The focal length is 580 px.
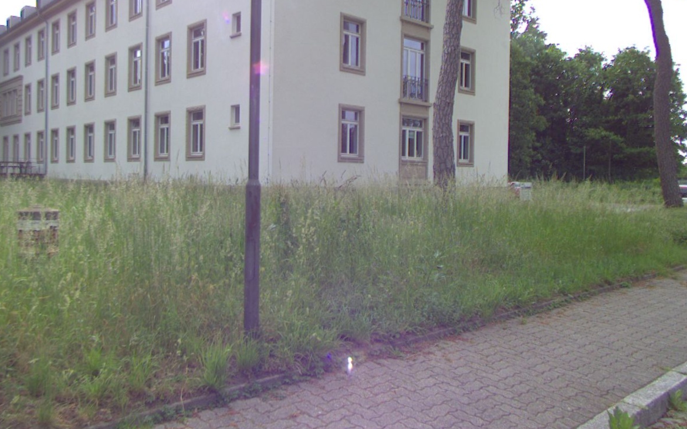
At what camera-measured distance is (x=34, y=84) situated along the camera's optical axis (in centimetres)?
3905

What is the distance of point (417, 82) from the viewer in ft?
87.9

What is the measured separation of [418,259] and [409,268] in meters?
0.21

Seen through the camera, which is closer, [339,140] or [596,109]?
[339,140]

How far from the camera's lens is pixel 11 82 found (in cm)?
4251

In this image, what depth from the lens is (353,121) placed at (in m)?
23.9

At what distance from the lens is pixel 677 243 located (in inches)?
460

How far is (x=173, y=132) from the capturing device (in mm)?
25583

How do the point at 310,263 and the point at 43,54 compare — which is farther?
the point at 43,54

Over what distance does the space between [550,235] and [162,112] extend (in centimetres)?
2155

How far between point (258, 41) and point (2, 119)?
49.1 meters

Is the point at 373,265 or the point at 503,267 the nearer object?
the point at 373,265

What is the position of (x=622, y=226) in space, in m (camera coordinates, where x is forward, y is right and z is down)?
(10.22, 4.54, 0.18)

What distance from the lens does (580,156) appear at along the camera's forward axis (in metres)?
71.7

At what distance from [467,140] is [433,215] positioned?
910 inches

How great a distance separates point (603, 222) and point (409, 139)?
17.3 metres

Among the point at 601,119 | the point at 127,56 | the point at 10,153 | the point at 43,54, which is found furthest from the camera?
the point at 601,119

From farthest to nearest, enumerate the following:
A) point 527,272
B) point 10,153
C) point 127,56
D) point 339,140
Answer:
point 10,153
point 127,56
point 339,140
point 527,272

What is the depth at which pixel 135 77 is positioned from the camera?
28841 millimetres

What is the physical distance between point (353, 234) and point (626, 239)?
6203 millimetres

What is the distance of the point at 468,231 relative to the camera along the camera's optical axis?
6.75m

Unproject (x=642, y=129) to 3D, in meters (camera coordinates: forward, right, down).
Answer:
(72.48, 34.67, -9.71)

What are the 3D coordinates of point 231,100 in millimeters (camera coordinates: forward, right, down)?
(22412, -4431, -4321)
